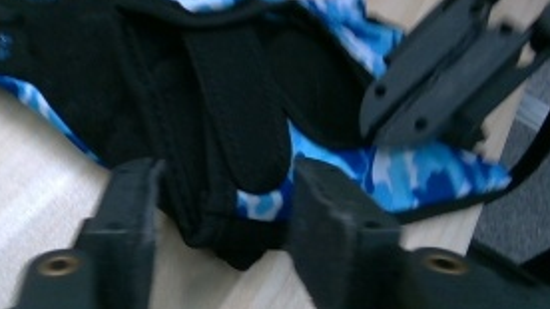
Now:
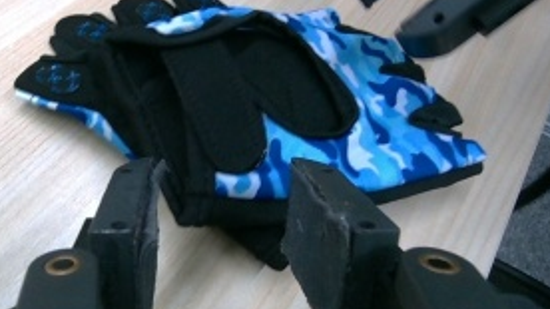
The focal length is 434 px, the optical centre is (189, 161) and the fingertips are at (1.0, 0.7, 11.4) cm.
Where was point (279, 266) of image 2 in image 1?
[240, 264]
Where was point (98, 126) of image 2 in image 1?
[33, 101]
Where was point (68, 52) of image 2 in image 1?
out of view
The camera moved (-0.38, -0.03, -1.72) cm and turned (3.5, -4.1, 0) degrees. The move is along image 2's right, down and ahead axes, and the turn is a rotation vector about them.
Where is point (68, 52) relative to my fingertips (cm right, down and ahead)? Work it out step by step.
Match in image 1: out of view, so can't triangulate
Depth ≈ 16.2 cm
Right of the camera = (x − centre x) × depth ÷ focal length = (68 − 189) × 16.2 ÷ 434 = -4.5 cm
Down from the camera = (y − centre y) × depth ÷ focal length = (52 − 161) × 16.2 ÷ 434 = -4.1 cm
From the fingertips = (right, down, depth) − fingertips = (-4.5, -4.1, 16.2) − (1.0, 0.7, 11.4) = (-5.5, -4.8, 4.8) cm
Is that point where the fingertips would close? no
